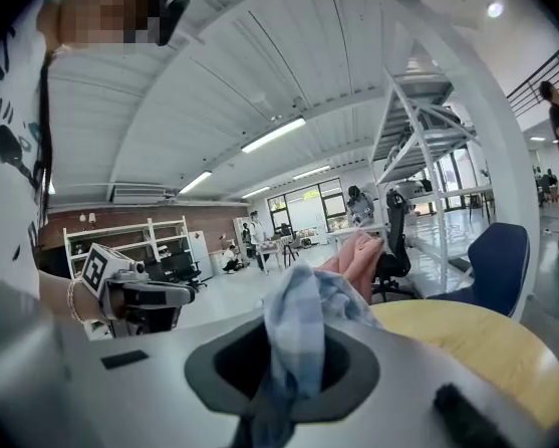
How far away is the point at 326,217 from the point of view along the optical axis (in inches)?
189.60

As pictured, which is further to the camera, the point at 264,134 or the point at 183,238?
the point at 183,238

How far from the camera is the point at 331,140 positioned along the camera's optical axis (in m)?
3.522

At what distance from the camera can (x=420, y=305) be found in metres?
0.287

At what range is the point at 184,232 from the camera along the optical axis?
412.1 cm

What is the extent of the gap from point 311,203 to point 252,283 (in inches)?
121.47

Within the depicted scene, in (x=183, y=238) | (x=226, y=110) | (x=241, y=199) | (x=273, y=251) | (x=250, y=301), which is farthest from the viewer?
(x=241, y=199)

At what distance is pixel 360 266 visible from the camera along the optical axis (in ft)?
2.091

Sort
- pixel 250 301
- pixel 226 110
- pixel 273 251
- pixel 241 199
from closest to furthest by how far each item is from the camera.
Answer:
pixel 226 110 < pixel 250 301 < pixel 273 251 < pixel 241 199

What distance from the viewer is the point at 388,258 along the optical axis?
130.4cm

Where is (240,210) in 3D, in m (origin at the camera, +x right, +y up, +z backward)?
(-1.564, 0.551, -5.956)

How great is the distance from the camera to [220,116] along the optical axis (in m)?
2.094

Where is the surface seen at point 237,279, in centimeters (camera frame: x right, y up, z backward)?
(-115.5, -149.0, -383.2)

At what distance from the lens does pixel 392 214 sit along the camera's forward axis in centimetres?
130.1

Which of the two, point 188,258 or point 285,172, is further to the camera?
point 285,172

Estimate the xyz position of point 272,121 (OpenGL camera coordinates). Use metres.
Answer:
(-0.147, 1.901, -2.530)

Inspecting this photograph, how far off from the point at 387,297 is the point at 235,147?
12.455 ft

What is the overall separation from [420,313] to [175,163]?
13.711ft

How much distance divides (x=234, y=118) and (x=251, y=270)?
385.3 centimetres

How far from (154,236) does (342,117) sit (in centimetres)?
520.1

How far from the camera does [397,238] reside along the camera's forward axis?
1114 mm

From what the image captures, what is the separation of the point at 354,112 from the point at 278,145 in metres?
1.794
